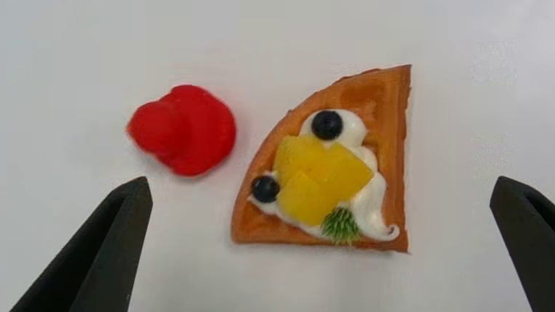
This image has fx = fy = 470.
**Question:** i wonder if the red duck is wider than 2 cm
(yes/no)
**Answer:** yes

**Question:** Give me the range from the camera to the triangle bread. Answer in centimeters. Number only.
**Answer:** 18.8

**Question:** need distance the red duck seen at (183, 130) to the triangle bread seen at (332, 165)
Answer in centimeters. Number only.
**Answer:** 8.1

